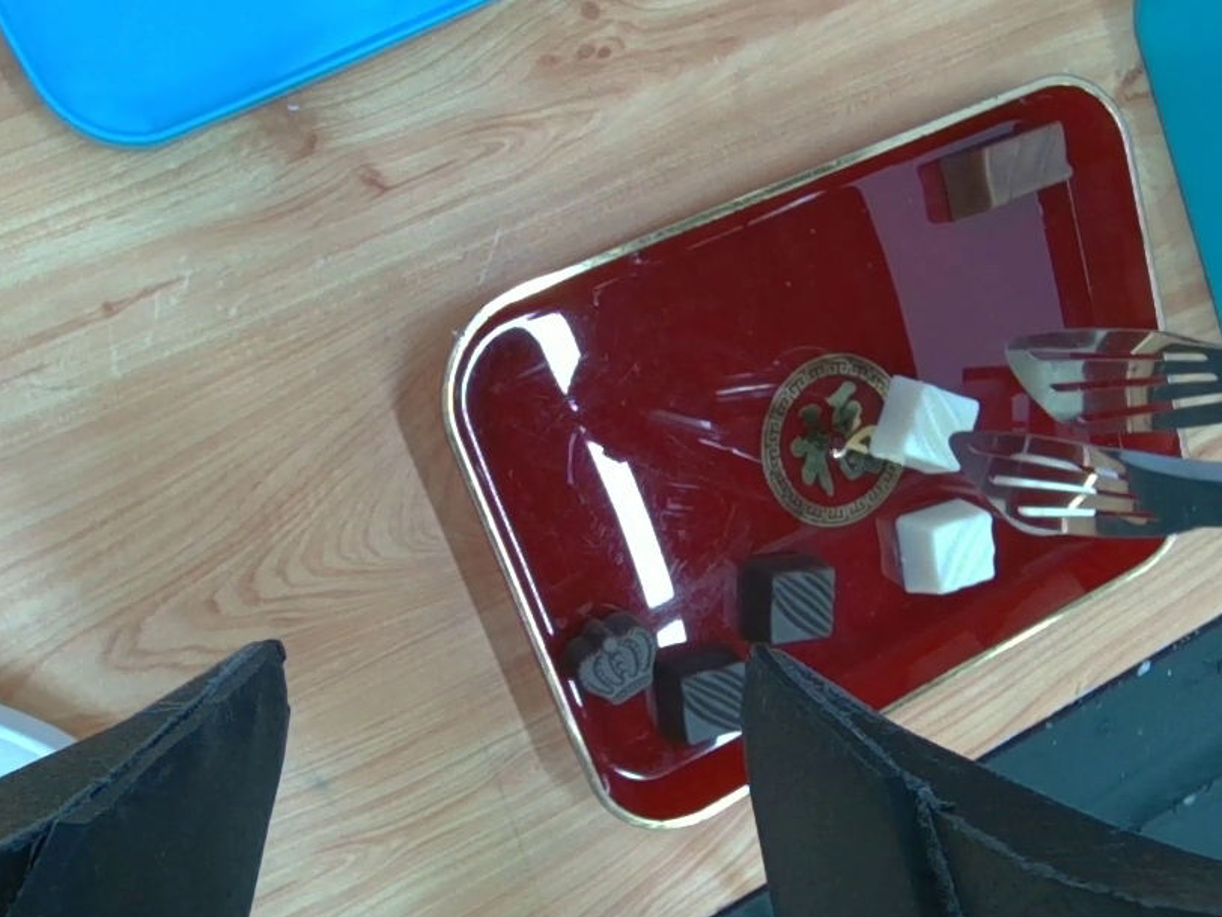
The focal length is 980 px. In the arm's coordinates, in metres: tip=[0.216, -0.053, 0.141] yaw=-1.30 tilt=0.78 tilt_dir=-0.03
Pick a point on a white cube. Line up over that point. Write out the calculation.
White cube: at (948, 529)
Going straight down, the gripper lands at: (381, 554)
Offset right in the picture ~ 0.181 m
Offset up in the picture ~ 0.004 m
Picture right, in the arm's axes = (cos(yaw), sin(yaw)) = (cos(-1.30), sin(-1.30)) = (0.267, -0.964)
Picture up, in the arm's axes = (-sin(yaw), cos(yaw)) = (0.964, 0.267)
Move = offset right * picture right + offset up * picture up = 0.181 * (0.267, -0.964) + 0.004 * (0.964, 0.267) = (0.052, -0.173) m
Target = tip + move = (0.216, -0.053) + (0.052, -0.173) = (0.268, -0.226) m
Distance to move = sqrt(0.052**2 + (-0.173)**2) = 0.181 m
Lined up already (within 0.02 m)? 0.181 >= 0.02, so no
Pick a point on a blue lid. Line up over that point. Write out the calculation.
Blue lid: at (146, 70)
Going straight down, the gripper lands at: (381, 554)
Offset right in the picture ~ -0.057 m
Offset up in the picture ~ 0.123 m
Picture right, in the arm's axes = (cos(yaw), sin(yaw)) = (cos(-1.30), sin(-1.30)) = (0.267, -0.964)
Picture up, in the arm's axes = (-sin(yaw), cos(yaw)) = (0.964, 0.267)
Move = offset right * picture right + offset up * picture up = -0.057 * (0.267, -0.964) + 0.123 * (0.964, 0.267) = (0.103, 0.088) m
Target = tip + move = (0.216, -0.053) + (0.103, 0.088) = (0.319, 0.035) m
Distance to move = sqrt(0.103**2 + 0.088**2) = 0.135 m
Lined up already (within 0.02 m)? 0.135 >= 0.02, so no
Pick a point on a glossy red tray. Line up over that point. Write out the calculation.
Glossy red tray: at (641, 374)
Going straight down, the gripper lands at: (381, 554)
Offset right in the picture ~ 0.078 m
Offset up in the picture ~ 0.052 m
Picture right, in the arm's axes = (cos(yaw), sin(yaw)) = (cos(-1.30), sin(-1.30)) = (0.267, -0.964)
Picture up, in the arm's axes = (-sin(yaw), cos(yaw)) = (0.964, 0.267)
Move = offset right * picture right + offset up * picture up = 0.078 * (0.267, -0.964) + 0.052 * (0.964, 0.267) = (0.071, -0.061) m
Target = tip + move = (0.216, -0.053) + (0.071, -0.061) = (0.287, -0.114) m
Distance to move = sqrt(0.071**2 + (-0.061)**2) = 0.094 m
Lined up already (within 0.02 m)? 0.094 >= 0.02, so no
